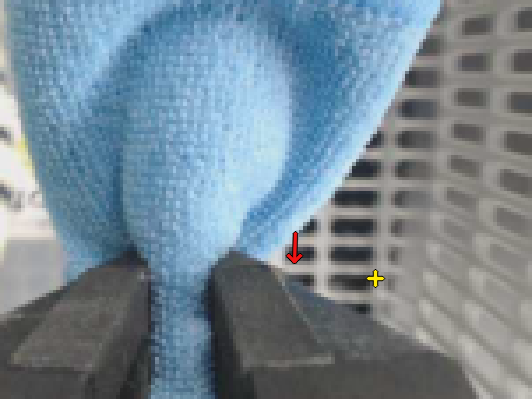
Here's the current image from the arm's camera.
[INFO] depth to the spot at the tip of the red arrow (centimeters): 39.3
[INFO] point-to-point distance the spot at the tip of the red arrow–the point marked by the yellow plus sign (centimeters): 4.1
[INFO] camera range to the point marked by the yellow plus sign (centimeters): 39.8
